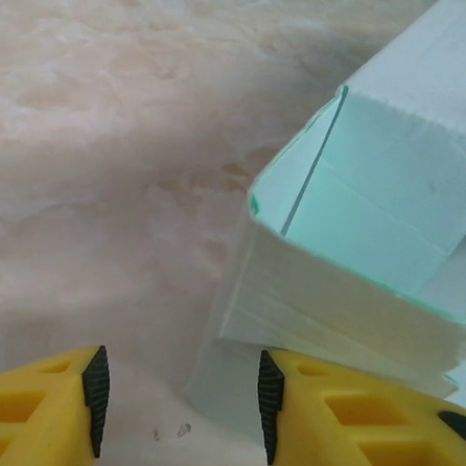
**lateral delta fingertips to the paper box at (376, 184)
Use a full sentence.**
The off-center distance of the paper box at (376, 184) from the gripper centerline is 4.5cm to the right.

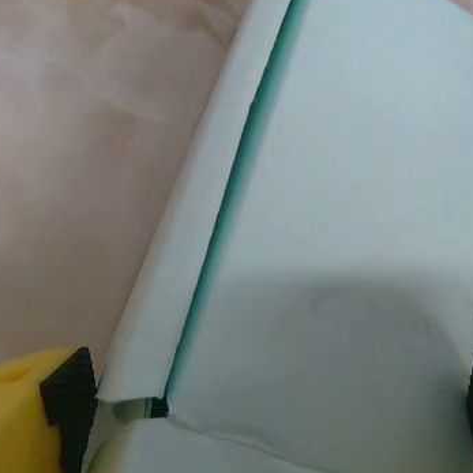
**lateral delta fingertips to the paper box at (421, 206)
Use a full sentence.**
The off-center distance of the paper box at (421, 206) from the gripper centerline is 2.6cm to the right.

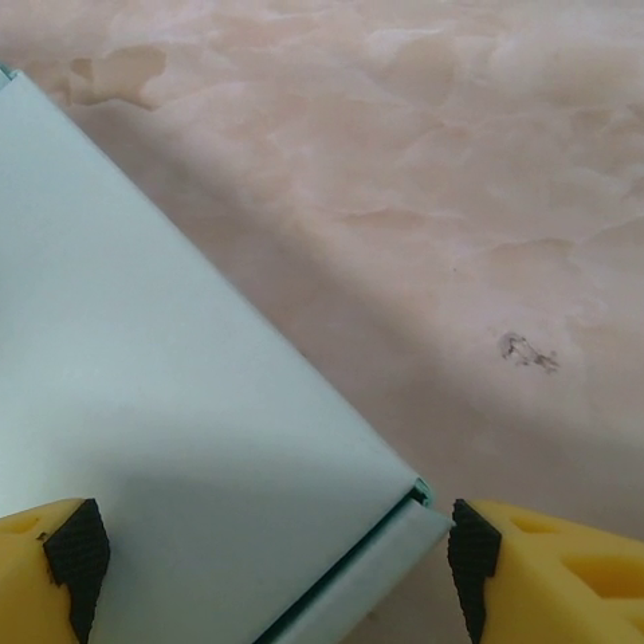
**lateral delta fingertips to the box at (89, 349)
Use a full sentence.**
The off-center distance of the box at (89, 349) from the gripper centerline is 3.8cm to the left.

